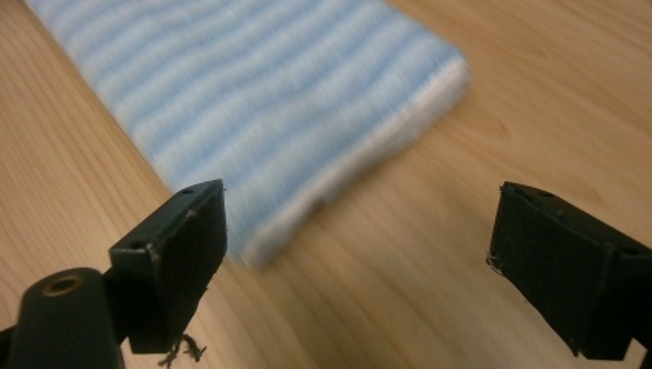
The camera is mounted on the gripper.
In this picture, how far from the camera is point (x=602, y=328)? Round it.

Approx. 6 cm

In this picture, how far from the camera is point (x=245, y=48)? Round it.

Approx. 18 cm

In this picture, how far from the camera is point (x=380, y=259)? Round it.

Approx. 13 cm

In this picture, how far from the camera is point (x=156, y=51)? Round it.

Approx. 17 cm

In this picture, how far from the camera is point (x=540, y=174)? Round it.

Approx. 15 cm

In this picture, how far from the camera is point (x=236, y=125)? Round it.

Approx. 15 cm

